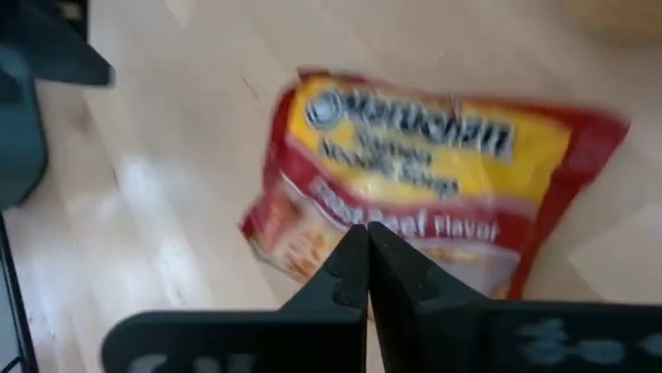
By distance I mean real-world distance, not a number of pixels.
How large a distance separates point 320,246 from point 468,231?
0.066 m

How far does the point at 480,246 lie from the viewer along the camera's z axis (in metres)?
0.134

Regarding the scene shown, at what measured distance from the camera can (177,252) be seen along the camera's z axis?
265 millimetres

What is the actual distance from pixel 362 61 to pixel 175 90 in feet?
0.557

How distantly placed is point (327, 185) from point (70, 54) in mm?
148

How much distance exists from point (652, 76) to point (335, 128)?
5.11 inches

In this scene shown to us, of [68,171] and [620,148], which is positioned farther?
[68,171]

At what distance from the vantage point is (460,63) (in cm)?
16.8

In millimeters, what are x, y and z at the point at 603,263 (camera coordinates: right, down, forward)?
(113, 32, 136)

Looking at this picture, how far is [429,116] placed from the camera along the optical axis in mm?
146

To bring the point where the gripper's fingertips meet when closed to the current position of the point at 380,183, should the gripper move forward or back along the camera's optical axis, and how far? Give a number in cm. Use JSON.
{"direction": "forward", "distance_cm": 3.9}

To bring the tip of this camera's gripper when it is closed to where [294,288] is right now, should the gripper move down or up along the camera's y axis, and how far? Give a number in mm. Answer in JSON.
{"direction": "down", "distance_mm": 45}

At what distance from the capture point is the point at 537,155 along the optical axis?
0.134m

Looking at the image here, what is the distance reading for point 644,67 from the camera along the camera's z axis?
134mm

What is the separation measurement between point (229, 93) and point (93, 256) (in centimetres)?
22.2

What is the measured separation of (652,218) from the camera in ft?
0.426

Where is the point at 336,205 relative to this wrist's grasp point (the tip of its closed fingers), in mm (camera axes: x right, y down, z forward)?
(-7, -10, 45)

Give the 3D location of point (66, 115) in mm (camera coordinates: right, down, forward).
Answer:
(-292, -79, 368)

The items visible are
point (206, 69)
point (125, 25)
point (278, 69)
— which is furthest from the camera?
point (125, 25)

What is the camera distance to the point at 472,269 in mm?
133

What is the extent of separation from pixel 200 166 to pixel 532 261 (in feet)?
0.737

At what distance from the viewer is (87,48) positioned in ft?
0.544

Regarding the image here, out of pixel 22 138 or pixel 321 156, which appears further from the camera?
pixel 22 138

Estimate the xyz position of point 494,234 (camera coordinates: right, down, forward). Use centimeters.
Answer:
(6.6, 1.9, 13.3)

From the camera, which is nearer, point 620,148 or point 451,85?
point 620,148

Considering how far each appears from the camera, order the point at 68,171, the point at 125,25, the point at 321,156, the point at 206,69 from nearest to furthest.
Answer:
1. the point at 321,156
2. the point at 206,69
3. the point at 125,25
4. the point at 68,171

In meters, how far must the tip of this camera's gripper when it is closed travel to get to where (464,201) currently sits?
0.054
